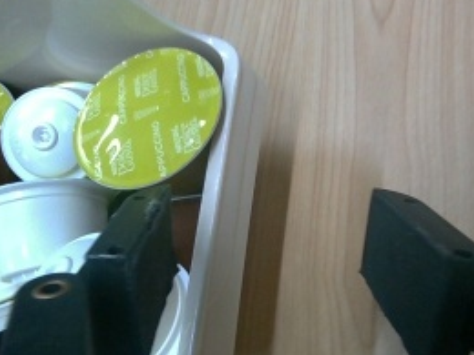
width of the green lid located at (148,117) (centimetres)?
approx. 5.3 cm

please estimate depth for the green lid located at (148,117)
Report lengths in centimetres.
approx. 12.7 cm

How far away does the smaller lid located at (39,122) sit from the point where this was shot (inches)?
approx. 5.5 in

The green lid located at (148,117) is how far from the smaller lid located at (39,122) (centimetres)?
approx. 4.4 cm

